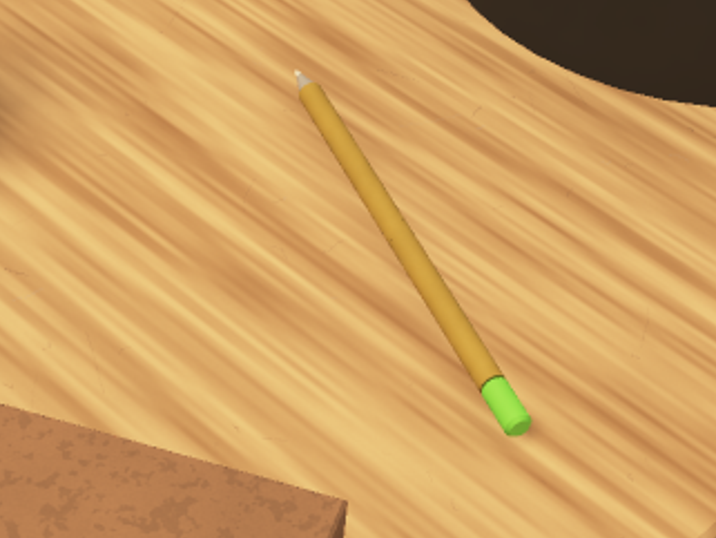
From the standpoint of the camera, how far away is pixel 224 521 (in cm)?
33.1

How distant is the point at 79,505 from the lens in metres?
0.331

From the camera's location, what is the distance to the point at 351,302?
44.3 cm

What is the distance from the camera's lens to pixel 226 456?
1.317 ft
